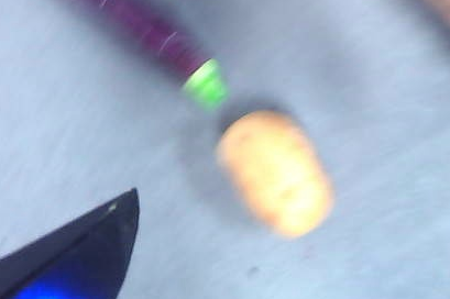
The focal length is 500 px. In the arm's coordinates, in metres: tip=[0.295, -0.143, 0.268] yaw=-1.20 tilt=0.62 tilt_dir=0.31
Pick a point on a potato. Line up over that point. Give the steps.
Potato: pixel (267, 157)
Spot straight below the gripper: (289, 224)
Offset right in the image ≈ -0.014 m
Offset up in the image ≈ 0.043 m
Image right, in the arm's axes = (cos(yaw), sin(yaw)) = (cos(-1.20), sin(-1.20)) = (0.362, -0.932)
Image up, in the arm's axes = (-sin(yaw), cos(yaw)) = (0.932, 0.362)
Move = offset right · image right + offset up · image up = -0.014 · (0.362, -0.932) + 0.043 · (0.932, 0.362) = (0.035, 0.029) m
New position = tip + move = (0.295, -0.143) + (0.035, 0.029) = (0.330, -0.114) m
Distance to move = √(0.035² + 0.029²) = 0.045 m
Already lined up (within 0.02 m)? 0.045 ≥ 0.02, so no
